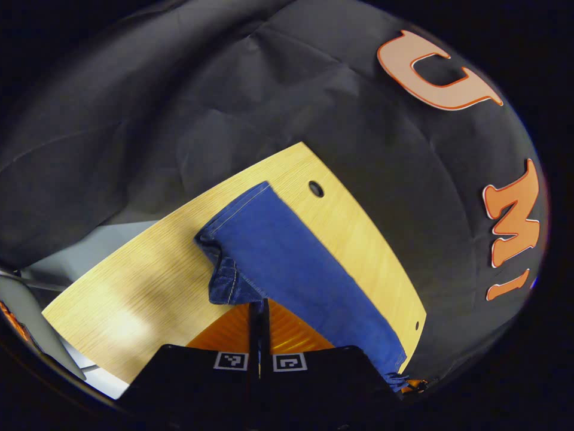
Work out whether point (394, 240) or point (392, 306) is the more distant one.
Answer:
Point (394, 240) is the farther one.
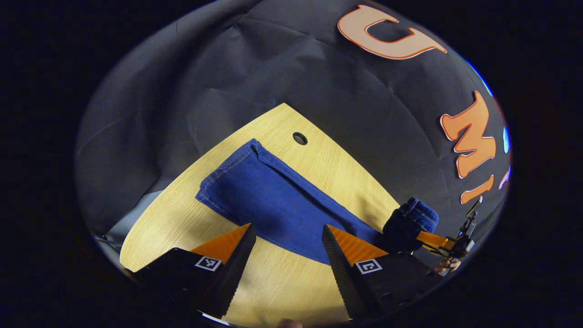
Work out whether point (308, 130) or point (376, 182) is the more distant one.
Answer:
Point (376, 182) is the farther one.
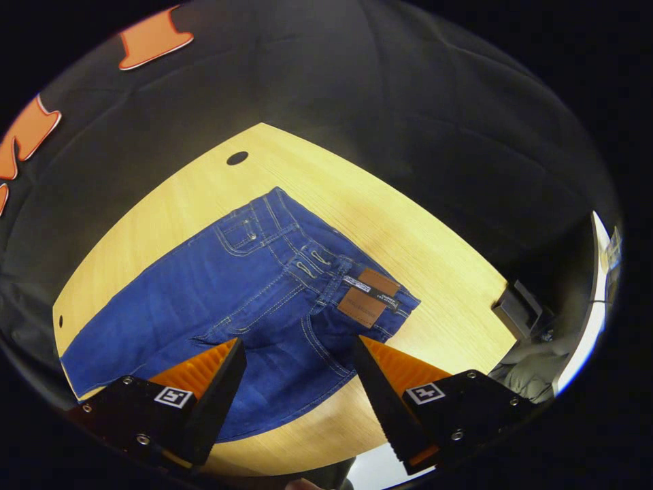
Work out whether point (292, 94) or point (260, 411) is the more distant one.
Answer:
Point (292, 94) is the farther one.
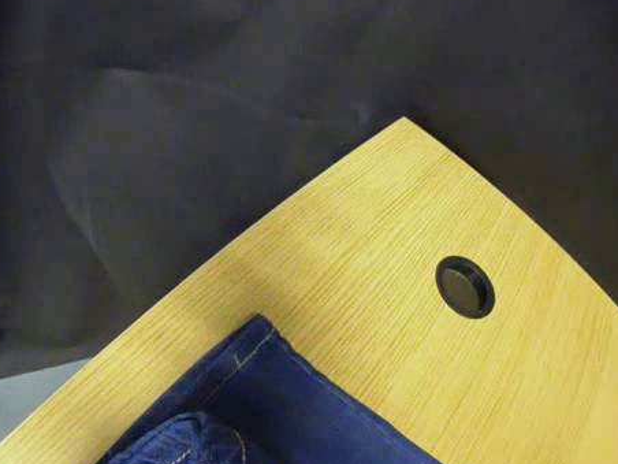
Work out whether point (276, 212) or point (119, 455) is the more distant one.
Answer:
Point (276, 212) is the farther one.
